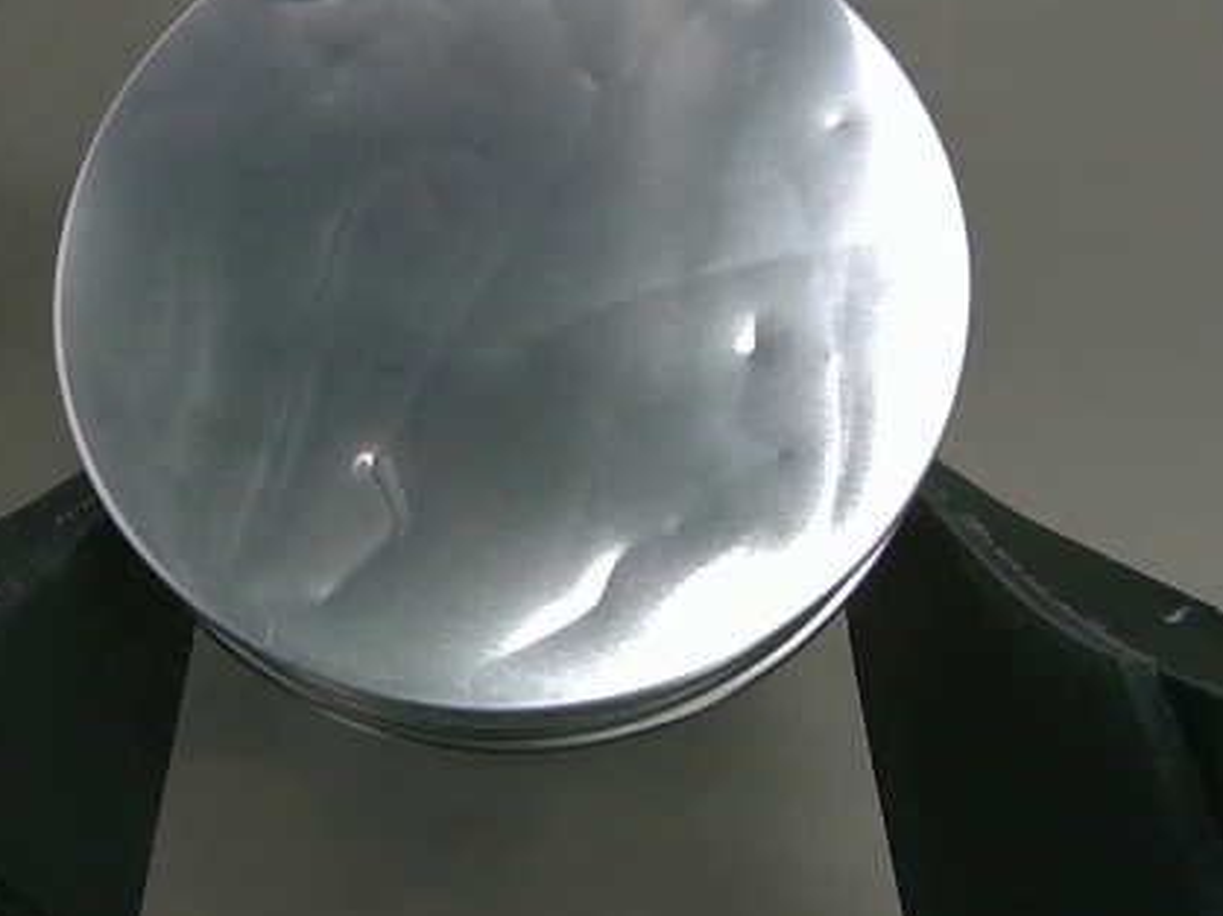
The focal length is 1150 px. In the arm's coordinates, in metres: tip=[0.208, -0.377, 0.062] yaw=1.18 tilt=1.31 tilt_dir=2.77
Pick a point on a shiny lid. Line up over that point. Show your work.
Shiny lid: pixel (513, 279)
Where the gripper would land: (519, 450)
Offset right in the image: about 0.005 m
Offset up in the image: about -0.001 m
Image right, in the arm's axes = (cos(yaw), sin(yaw)) = (cos(1.18), sin(1.18)) = (0.381, 0.925)
Image up, in the arm's axes = (-sin(yaw), cos(yaw)) = (-0.925, 0.381)
Move = offset right * image right + offset up * image up = 0.005 * (0.381, 0.925) + (-0.001) * (-0.925, 0.381) = (0.003, 0.004) m
New position = tip + move = (0.208, -0.377) + (0.003, 0.004) = (0.211, -0.373) m
Distance to move = sqrt(0.003^2 + 0.004^2) = 0.005 m
Lined up before moving (within 0.02 m)? 0.005 < 0.02, so yes
